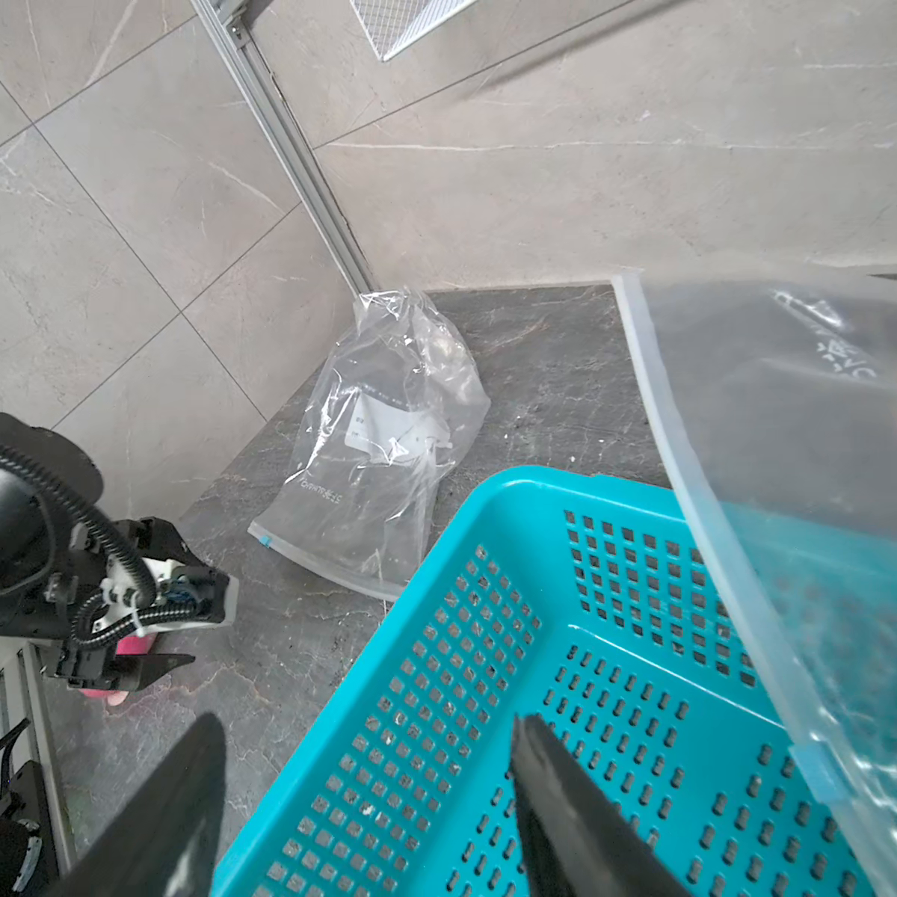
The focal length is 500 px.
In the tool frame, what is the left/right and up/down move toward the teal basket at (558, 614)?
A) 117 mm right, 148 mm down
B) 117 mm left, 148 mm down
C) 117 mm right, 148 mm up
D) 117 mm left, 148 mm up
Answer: A) 117 mm right, 148 mm down
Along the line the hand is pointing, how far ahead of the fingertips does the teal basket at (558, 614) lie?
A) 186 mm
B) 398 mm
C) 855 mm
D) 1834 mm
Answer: A) 186 mm
